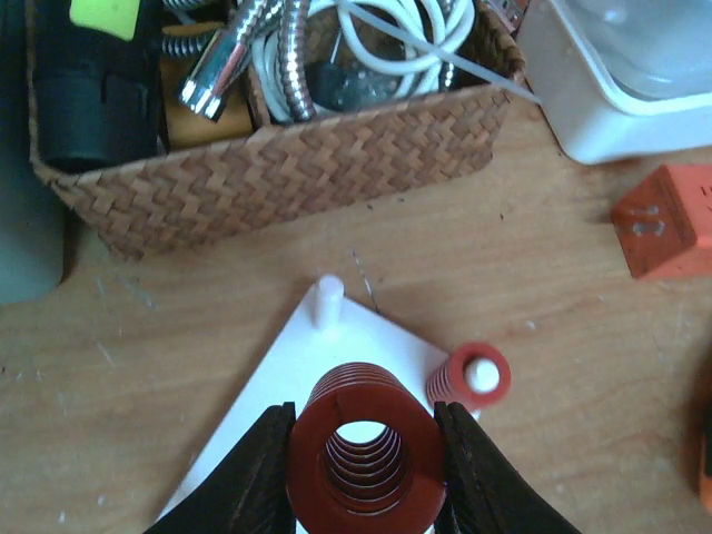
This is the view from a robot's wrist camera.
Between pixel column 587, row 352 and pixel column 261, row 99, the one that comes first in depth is pixel column 261, row 99.
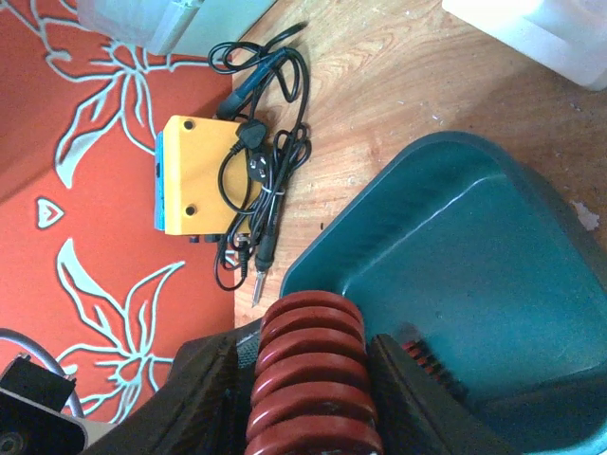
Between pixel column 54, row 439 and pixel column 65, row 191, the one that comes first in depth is pixel column 54, row 439.
